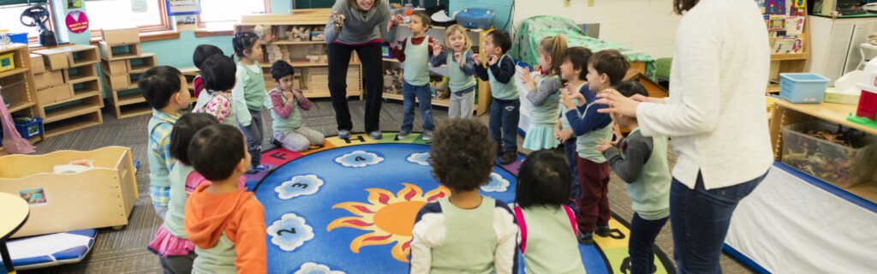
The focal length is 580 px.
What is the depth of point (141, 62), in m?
5.55
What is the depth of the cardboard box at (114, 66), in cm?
527.3
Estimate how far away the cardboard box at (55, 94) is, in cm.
486.3
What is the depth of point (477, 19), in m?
5.07
